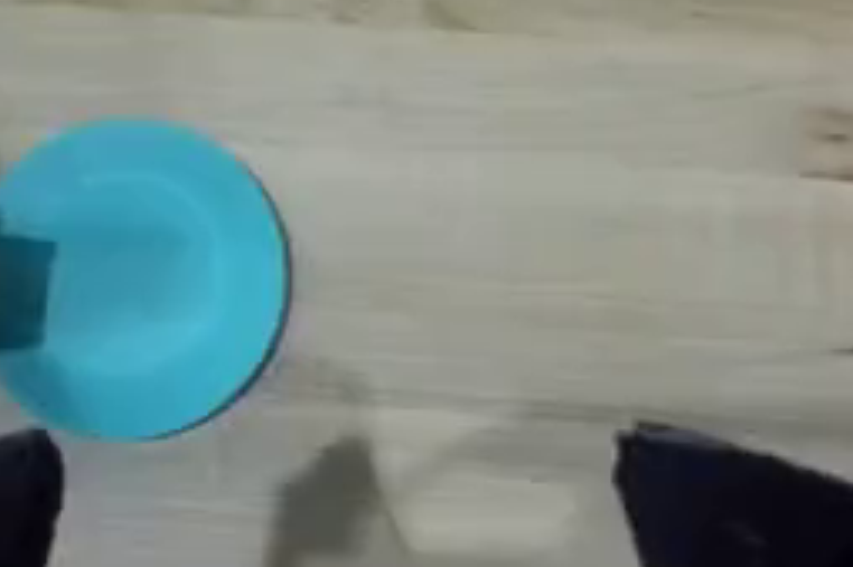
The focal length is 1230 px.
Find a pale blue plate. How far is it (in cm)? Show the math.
Position in the image: (132, 239)
Opposite edges: (132, 122), (132, 437)
Span in the image = 437 - 122 = 315 px
True span ≈ 11.2 cm
Distance from the camera = focal length × true span / span in the image = 1230 × 11.2 / 315 = 43.7 cm
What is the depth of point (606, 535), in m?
0.420
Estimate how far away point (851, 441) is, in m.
0.417
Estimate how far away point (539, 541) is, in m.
0.421
